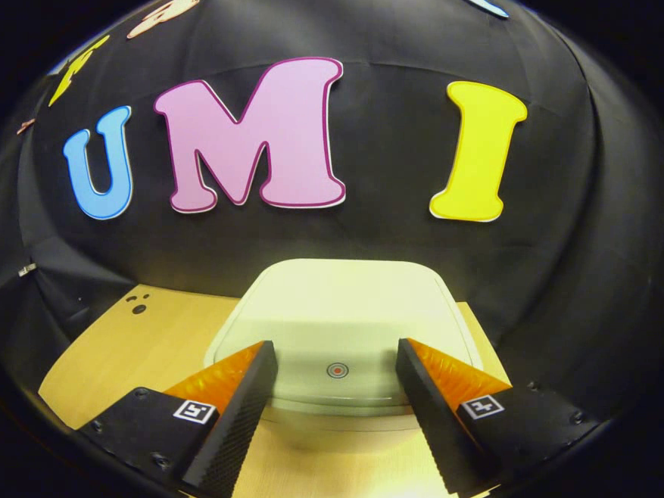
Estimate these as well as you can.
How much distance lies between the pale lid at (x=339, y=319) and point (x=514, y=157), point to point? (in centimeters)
43.5 centimeters
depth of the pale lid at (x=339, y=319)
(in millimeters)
196 millimeters
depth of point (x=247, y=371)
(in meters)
0.107 meters
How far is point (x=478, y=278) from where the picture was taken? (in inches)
19.9 inches
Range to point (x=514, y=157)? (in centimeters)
32.2 centimeters
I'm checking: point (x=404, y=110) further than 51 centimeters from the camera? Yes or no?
No
